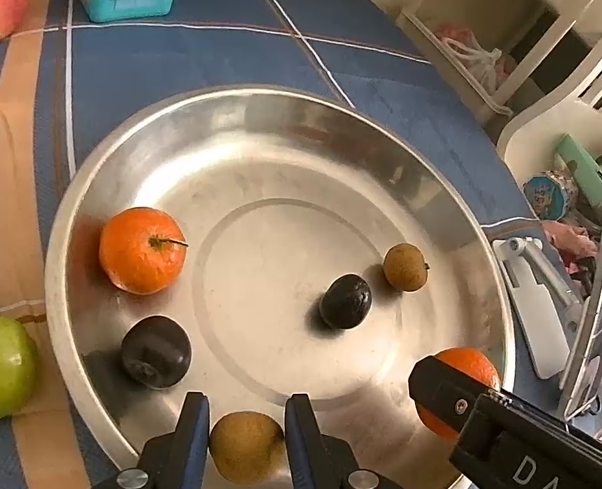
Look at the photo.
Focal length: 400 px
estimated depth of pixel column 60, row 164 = 175mm.
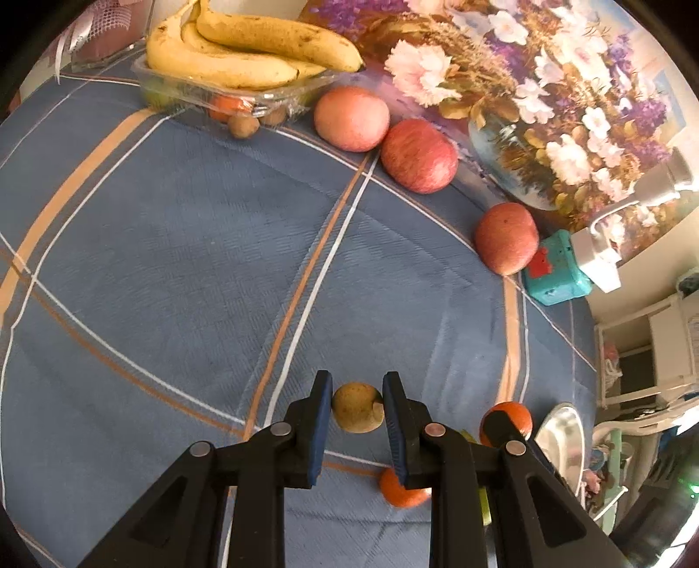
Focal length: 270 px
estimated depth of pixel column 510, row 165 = 253mm.
